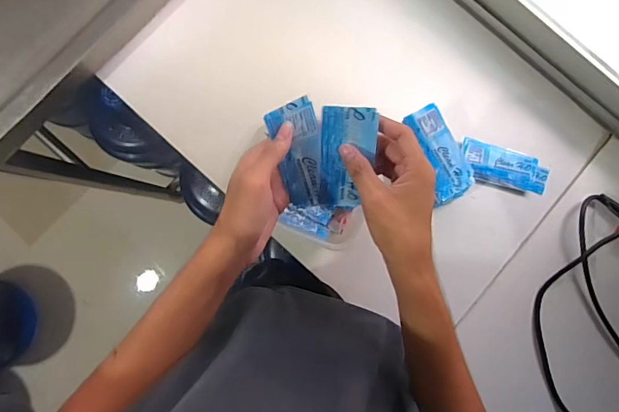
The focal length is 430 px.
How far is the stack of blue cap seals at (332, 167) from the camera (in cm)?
39.8
